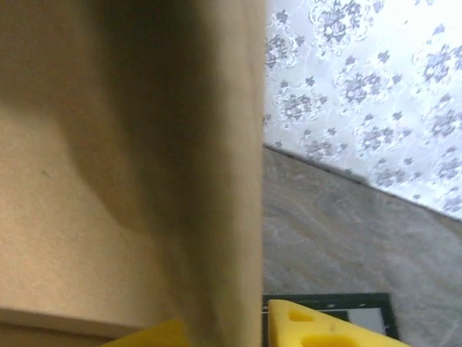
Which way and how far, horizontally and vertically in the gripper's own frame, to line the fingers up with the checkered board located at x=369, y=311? 14.6 cm right, then 22.9 cm down
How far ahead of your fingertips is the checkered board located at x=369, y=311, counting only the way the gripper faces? around 23.1 cm
